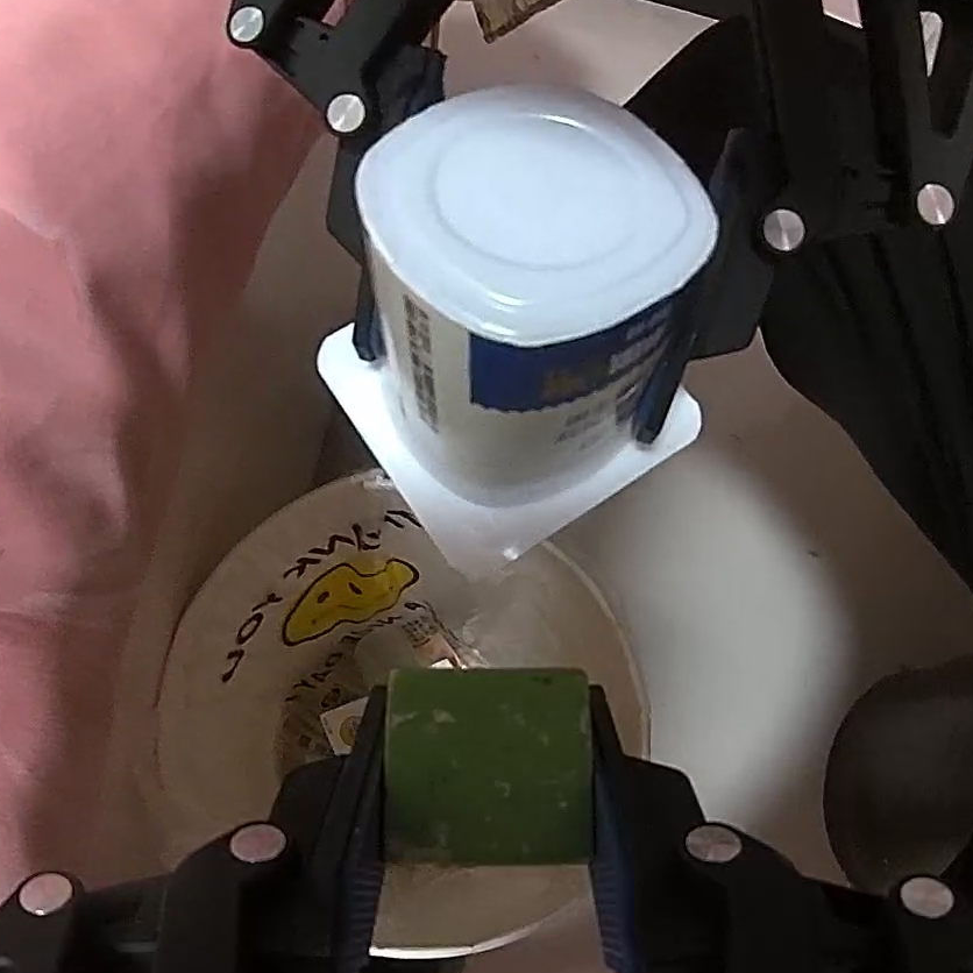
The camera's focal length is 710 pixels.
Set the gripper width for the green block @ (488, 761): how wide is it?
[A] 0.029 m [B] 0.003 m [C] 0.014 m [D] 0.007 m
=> [A]
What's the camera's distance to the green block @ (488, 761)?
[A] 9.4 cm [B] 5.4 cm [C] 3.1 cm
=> [A]
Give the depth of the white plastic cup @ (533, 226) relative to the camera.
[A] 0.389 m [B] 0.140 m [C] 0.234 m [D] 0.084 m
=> [D]
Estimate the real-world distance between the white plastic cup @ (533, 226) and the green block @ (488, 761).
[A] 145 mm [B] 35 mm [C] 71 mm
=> [C]
